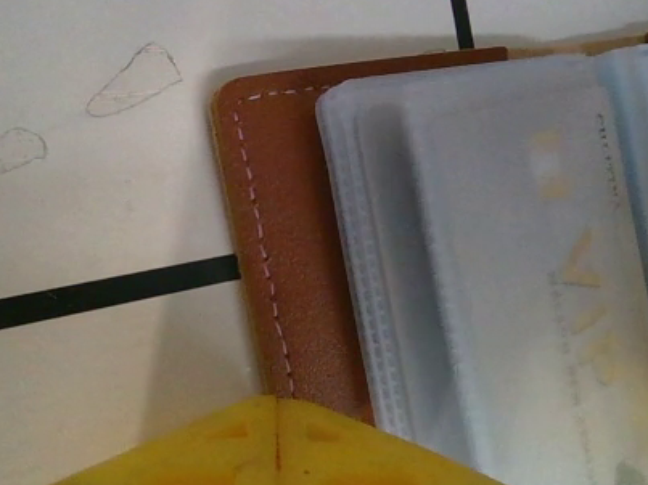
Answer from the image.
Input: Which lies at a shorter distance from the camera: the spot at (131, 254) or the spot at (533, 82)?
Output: The spot at (131, 254).
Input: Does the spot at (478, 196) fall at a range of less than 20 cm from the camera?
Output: Yes.
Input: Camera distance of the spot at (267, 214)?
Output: 9.5 cm.
